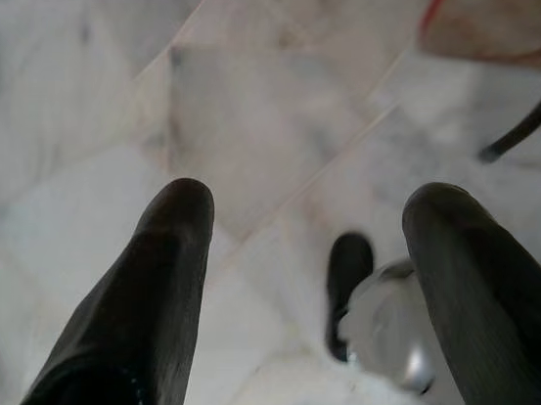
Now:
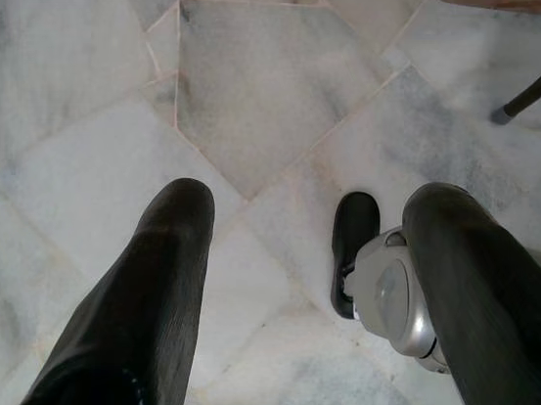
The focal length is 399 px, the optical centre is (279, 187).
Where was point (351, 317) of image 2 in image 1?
[346, 361]
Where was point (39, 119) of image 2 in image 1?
[29, 165]
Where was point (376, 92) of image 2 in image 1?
[364, 133]
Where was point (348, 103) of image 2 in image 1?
[337, 144]
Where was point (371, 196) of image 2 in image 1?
[363, 236]
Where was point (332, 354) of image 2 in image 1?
[327, 400]
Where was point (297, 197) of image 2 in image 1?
[289, 238]
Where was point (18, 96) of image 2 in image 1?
[8, 142]
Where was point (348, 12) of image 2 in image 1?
[335, 55]
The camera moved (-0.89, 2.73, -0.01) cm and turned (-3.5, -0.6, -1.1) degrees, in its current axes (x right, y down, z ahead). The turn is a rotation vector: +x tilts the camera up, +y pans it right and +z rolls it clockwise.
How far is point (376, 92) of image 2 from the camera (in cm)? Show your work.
Same point in image 1: (364, 133)
Lens distortion: small
Without the rotation = (364, 133) rotated by (3.5, 0.6, 1.1) degrees = (371, 109)
Disparity in y = 109 - 92 = 17 px
Pixels from centre = 109 - 187 = -78 px
Depth = (focal length * move down - pixels from centre * move ahead) / disparity = (399 * 2.73 - (-78) * (-0.01)) / 17 = (1089.27 - 0.78) / 17 = 1088.49 / 17 = 64.0 cm
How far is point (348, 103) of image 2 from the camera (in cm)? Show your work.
Same point in image 1: (337, 144)
Lens distortion: small
Without the rotation = (337, 144) rotated by (3.5, 0.6, 1.1) degrees = (343, 120)
Disparity in y = 120 - 103 = 17 px
Pixels from centre = 120 - 187 = -67 px
Depth = (focal length * move down - pixels from centre * move ahead) / disparity = (399 * 2.73 - (-67) * (-0.01)) / 17 = (1089.27 - 0.67) / 17 = 1088.6 / 17 = 64.0 cm
